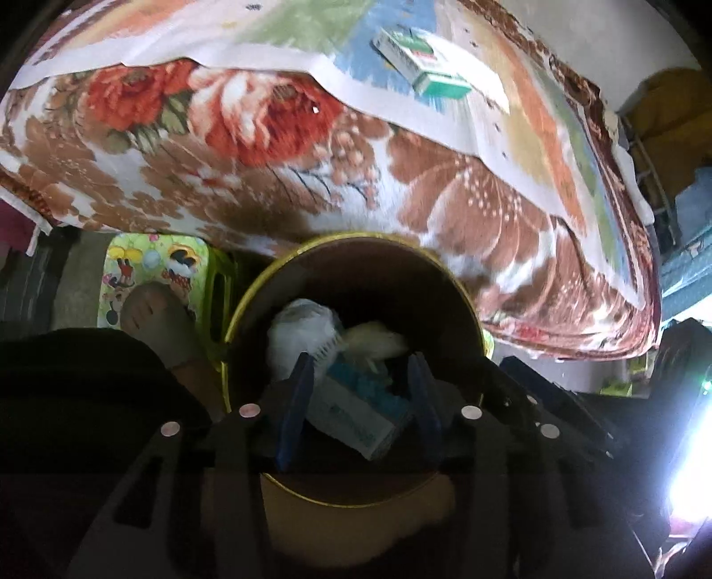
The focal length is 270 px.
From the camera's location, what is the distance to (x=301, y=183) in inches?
8.08

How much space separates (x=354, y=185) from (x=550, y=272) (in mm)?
256

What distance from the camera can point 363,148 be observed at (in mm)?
188

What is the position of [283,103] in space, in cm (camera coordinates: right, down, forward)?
(-5.7, -14.3, 16.1)

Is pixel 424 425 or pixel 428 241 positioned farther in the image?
pixel 428 241

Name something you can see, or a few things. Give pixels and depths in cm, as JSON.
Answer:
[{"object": "teal-and-white box", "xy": [356, 409], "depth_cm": 32.0}]

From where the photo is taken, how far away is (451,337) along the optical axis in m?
0.29

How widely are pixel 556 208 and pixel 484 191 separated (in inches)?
4.92

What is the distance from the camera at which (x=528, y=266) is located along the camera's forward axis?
27.4 cm

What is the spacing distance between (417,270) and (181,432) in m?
0.24

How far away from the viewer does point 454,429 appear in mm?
71

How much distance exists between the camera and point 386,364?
1.170 ft

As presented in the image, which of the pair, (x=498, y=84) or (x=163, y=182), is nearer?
(x=163, y=182)

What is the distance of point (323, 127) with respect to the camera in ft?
0.57

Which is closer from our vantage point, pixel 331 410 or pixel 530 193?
pixel 530 193

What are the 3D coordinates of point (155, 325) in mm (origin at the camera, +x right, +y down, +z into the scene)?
(-290, 43, 307)

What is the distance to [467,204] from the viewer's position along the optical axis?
222 mm

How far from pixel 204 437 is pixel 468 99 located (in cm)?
36.6
